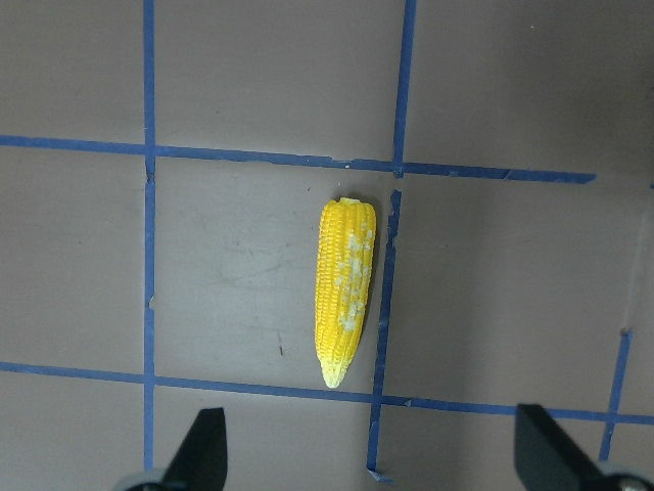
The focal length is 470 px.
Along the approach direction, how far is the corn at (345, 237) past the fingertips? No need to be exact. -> 0.27 meters along the approach axis.
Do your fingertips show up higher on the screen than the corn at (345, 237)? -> No.
